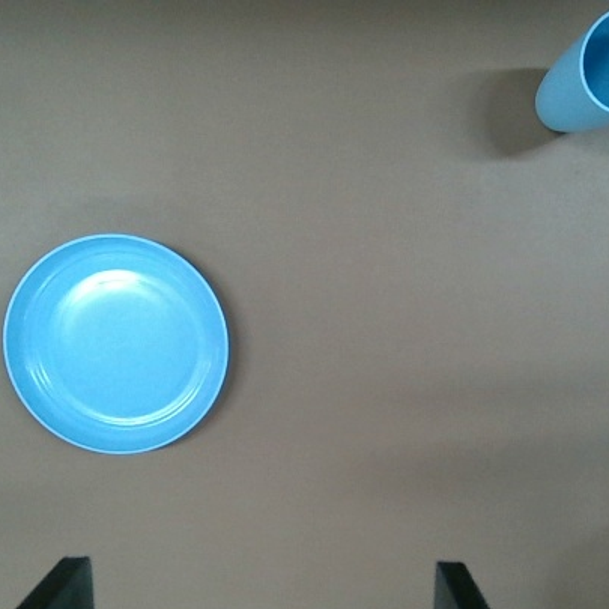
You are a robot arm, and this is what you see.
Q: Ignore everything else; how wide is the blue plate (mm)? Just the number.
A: 199
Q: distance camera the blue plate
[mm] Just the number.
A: 535
